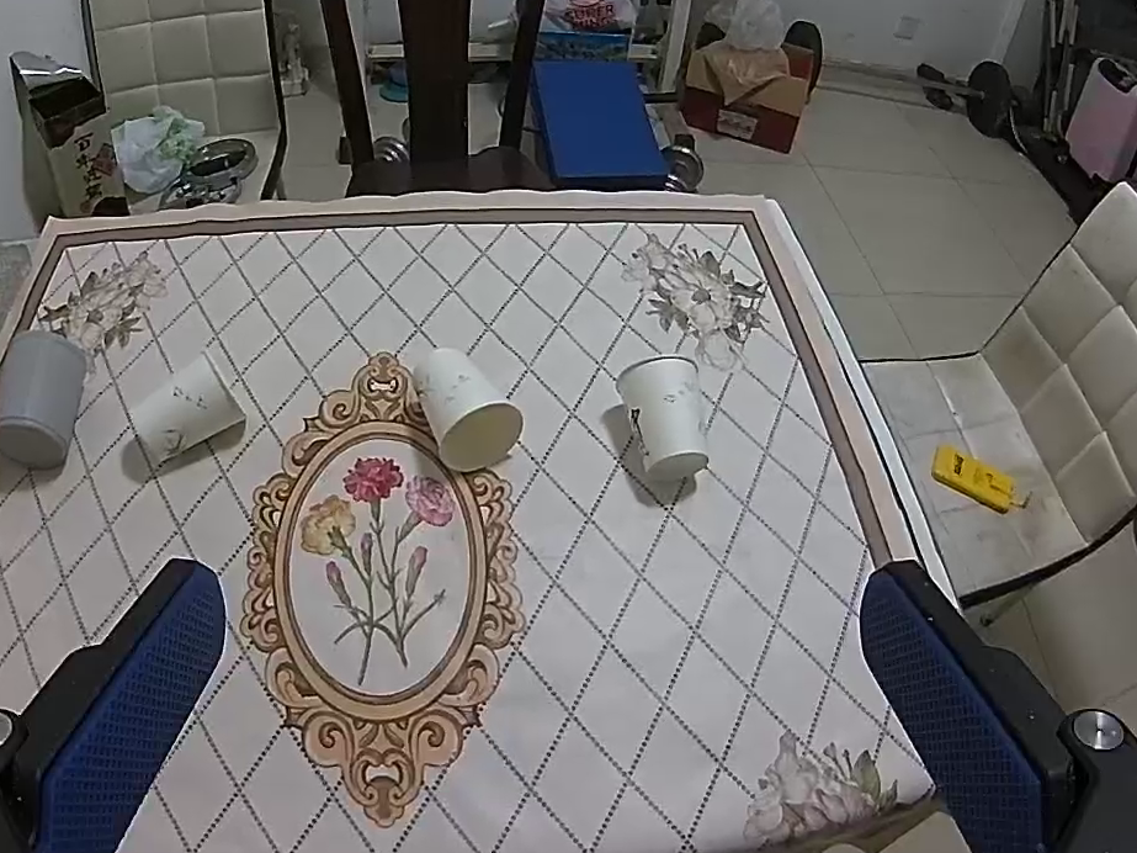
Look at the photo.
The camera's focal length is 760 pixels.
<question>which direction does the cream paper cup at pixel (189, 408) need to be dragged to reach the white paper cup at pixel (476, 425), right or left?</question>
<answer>right</answer>
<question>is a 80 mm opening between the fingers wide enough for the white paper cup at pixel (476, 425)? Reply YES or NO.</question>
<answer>YES</answer>
